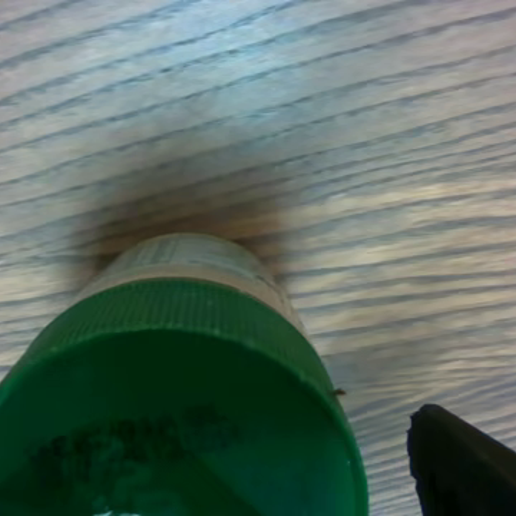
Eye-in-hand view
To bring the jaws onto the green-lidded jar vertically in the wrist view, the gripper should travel 26 mm up.
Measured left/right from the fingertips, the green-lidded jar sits 8 mm to the left.
